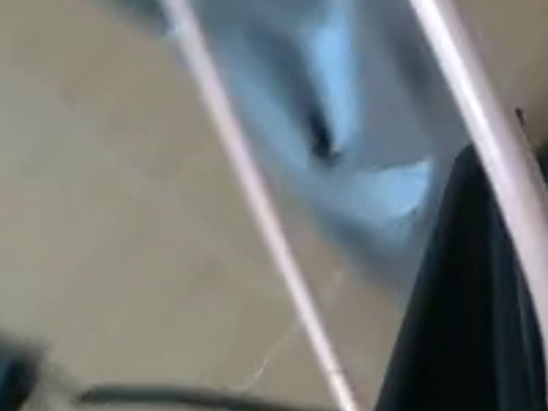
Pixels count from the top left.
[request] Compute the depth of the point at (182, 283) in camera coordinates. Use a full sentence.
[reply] Relative to the camera, the point at (182, 283) sits at a depth of 1.26 m.
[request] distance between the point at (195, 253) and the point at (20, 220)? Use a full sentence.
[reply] Between the point at (195, 253) and the point at (20, 220), the distance is 0.28 m.
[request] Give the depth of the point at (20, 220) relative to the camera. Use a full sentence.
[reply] The camera sees the point at (20, 220) at a depth of 1.39 m.
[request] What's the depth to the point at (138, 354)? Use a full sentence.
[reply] Along the camera's viewing axis, the point at (138, 354) is 1.26 m out.
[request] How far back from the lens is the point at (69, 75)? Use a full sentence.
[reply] Looking through the camera, the point at (69, 75) is about 1.44 m away.
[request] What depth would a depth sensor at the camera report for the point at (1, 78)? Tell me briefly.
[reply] The scene depth at the point at (1, 78) is 1.48 m.
